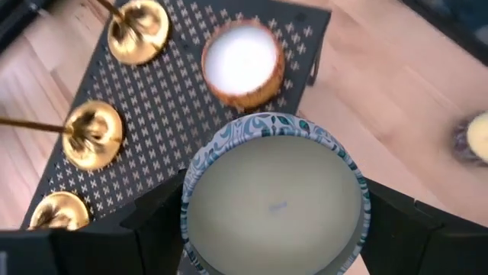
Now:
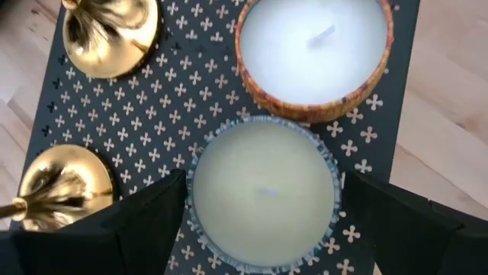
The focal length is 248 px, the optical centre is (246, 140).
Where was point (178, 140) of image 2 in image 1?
[167, 108]
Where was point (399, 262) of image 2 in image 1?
on the gripper
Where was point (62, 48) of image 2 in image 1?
[106, 40]
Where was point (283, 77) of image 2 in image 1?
[221, 77]
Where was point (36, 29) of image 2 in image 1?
[82, 19]
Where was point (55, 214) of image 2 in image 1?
[85, 140]
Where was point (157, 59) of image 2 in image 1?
[163, 56]
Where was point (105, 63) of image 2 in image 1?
[131, 54]
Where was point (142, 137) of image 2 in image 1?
[145, 104]
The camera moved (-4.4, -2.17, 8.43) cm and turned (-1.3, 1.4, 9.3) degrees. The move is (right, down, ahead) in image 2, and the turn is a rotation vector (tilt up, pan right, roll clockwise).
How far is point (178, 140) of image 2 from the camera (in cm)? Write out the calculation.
Match in image 1: (167, 108)
Lens distortion: small
With the camera's turn undone = (167, 108) rotated by (1.3, -1.4, -9.3) degrees = (155, 116)
Parallax in y = 116 - 140 = -24 px
Pixels from centre = 116 - 140 = -24 px
Depth = (focal length * move down - pixels from centre * move ahead) / parallax = (248 * (-2.17) - (-24) * 8.43) / (-24) = (-538.16 - (-202.32)) / (-24) = -335.84 / (-24) = 14.0 cm
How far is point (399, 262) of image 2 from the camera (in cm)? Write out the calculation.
Match in image 1: it moves with the camera, so can't triangulate
Depth by eye ≈ 7.5 cm
